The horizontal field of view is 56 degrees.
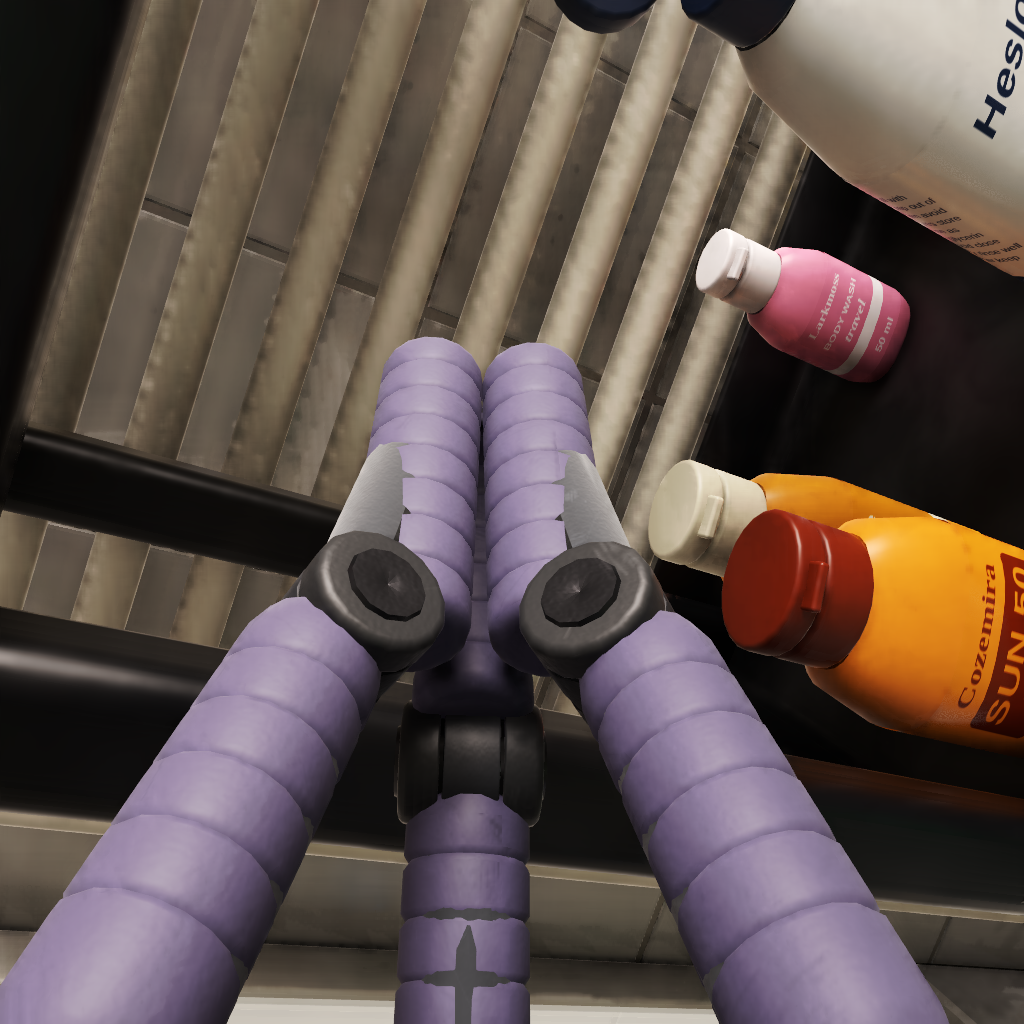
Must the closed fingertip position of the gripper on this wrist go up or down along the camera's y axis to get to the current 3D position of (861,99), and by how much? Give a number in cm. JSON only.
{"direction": "up", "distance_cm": 8.8}

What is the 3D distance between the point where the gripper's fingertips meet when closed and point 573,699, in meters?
0.046

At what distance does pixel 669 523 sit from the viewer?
27.4 centimetres

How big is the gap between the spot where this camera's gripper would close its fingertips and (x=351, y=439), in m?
0.279

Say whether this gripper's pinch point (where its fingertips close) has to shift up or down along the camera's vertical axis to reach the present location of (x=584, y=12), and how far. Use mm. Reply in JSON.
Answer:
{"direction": "up", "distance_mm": 111}

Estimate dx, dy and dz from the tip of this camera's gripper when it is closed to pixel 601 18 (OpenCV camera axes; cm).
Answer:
(2.6, -11.0, 10.1)

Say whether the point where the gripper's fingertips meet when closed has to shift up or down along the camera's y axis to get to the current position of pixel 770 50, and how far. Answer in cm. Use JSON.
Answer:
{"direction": "up", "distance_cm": 9.9}

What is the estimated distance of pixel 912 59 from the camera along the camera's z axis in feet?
0.733

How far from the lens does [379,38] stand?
0.366 metres

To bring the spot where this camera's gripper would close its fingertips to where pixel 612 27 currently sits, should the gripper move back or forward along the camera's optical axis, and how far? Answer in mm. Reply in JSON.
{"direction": "forward", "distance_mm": 106}

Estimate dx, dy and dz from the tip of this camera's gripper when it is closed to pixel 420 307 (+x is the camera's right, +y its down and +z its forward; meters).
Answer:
(-0.034, -0.076, 0.271)

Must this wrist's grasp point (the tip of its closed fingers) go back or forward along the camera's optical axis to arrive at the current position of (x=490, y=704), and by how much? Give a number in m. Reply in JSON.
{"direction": "back", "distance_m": 0.023}

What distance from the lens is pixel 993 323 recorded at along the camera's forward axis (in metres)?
0.359

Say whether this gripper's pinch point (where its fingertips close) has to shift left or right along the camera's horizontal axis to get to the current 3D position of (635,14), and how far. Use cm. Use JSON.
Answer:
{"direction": "right", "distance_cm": 3.4}

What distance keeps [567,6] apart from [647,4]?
0.064ft

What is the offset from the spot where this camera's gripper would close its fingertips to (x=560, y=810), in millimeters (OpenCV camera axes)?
(14, 68, 61)

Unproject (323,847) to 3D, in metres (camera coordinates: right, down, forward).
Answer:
(-0.086, 0.152, 0.436)

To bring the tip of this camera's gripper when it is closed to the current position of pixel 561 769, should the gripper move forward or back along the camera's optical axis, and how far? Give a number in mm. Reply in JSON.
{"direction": "forward", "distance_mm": 59}
